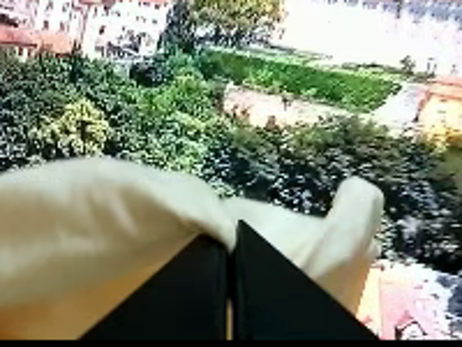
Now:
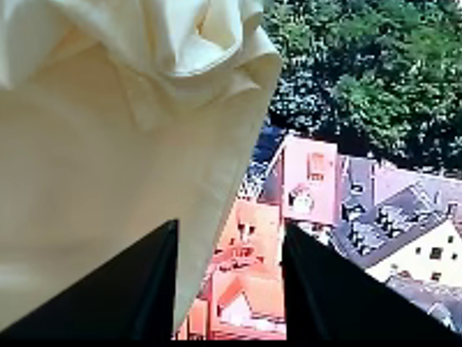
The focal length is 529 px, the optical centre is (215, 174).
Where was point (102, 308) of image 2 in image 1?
on the gripper
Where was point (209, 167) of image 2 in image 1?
hidden
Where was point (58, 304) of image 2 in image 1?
on the gripper
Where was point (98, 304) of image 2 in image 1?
on the gripper
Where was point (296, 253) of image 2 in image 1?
on the gripper
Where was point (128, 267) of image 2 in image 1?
on the gripper
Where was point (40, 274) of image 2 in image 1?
out of view
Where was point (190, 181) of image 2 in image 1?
hidden
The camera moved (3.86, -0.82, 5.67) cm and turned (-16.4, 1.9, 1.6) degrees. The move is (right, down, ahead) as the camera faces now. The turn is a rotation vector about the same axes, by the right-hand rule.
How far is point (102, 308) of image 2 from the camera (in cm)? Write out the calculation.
In image 1: it moves with the camera, so can't triangulate
Depth ~ 10.7 cm
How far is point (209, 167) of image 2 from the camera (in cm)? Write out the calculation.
In image 1: hidden, so can't triangulate
Depth ~ 35.2 cm
